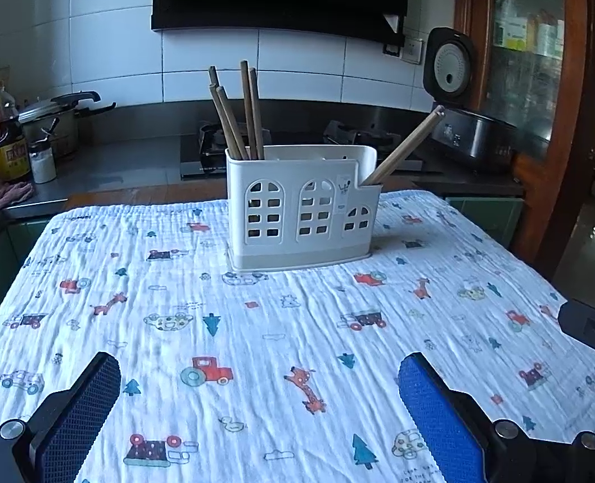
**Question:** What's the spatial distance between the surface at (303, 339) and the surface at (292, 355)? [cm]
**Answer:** 2.3 centimeters

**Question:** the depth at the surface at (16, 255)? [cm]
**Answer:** 63.1 centimeters from the camera.

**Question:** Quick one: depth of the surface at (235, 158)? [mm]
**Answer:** I'd estimate 363 millimeters.

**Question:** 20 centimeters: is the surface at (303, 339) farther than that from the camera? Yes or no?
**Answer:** yes

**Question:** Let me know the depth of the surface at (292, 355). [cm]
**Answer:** Looks like 31.5 centimeters.

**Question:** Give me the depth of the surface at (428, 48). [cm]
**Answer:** The camera is 108.0 centimeters from the surface at (428, 48).

